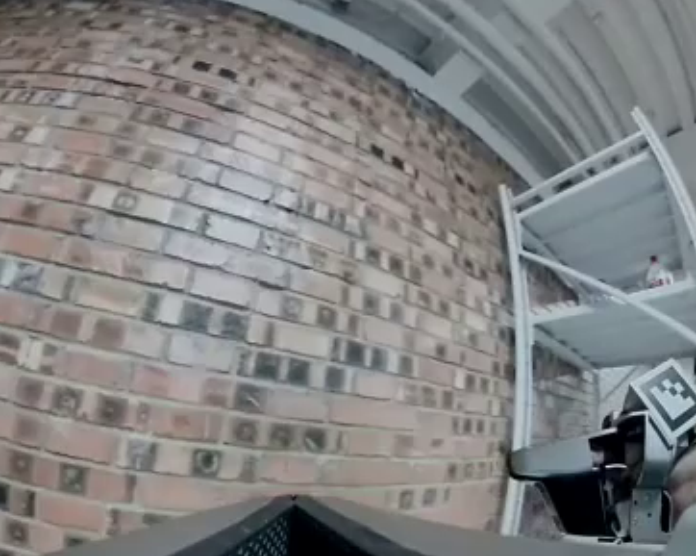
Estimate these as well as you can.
Query: Tell me the distance between the camera and point 498,335.
Result: The depth is 92cm.
Query: Which object lies further away from the lens, point 302,187 or point 489,127?
Result: That would be point 489,127.
Query: Camera distance of point 93,326?
Result: Approximately 36cm.
Query: What distance separates point 372,447 from the camera?
Result: Estimated at 55cm.
Query: For this image, is point 104,462 less than 20cm away from the camera? True or false?
Result: false
Query: distance point 302,187 and point 93,326
Result: approx 52cm
Query: What depth does the camera see point 227,328 at?
Result: Its depth is about 48cm.
